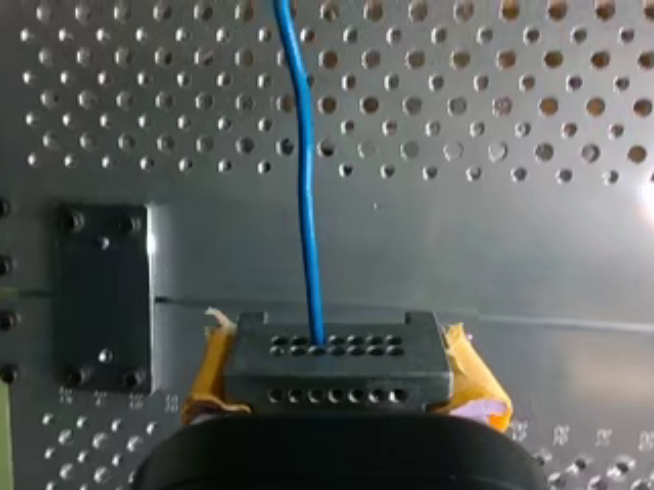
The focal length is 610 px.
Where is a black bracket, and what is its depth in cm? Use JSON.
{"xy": [101, 335], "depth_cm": 32.4}
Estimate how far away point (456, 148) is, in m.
0.287
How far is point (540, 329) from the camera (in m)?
0.296
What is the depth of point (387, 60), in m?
0.283
